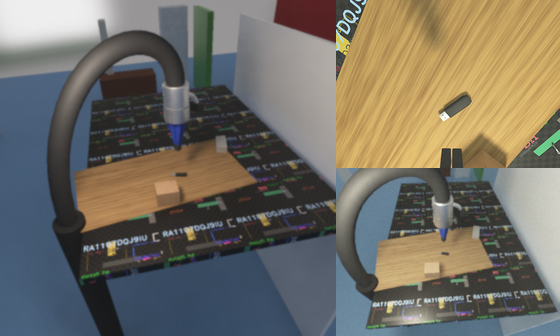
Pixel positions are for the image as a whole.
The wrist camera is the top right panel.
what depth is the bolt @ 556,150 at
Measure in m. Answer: It's 0.231 m away.
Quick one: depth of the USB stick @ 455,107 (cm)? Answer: The depth is 21.3 cm.
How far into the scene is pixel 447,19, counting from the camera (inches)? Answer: Roughly 7.5 in.
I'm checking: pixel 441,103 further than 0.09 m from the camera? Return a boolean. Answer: true
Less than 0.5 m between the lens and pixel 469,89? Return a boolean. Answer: true
